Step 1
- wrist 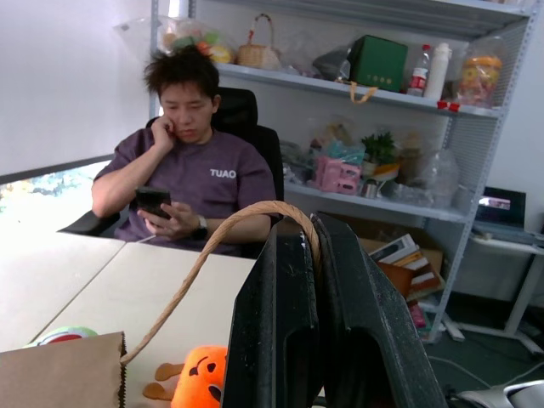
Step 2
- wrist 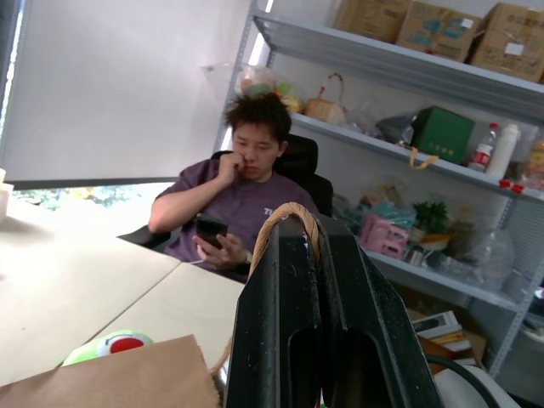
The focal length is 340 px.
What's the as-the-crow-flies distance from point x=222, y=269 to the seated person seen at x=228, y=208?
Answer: 8.2 inches.
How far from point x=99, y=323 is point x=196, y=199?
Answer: 24.0 inches.
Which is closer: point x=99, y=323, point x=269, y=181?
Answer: Point x=99, y=323.
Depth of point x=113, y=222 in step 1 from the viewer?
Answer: 39.4 inches.
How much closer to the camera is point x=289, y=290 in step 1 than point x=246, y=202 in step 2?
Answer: 38.7 inches.
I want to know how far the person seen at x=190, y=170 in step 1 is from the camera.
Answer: 39.6 inches.
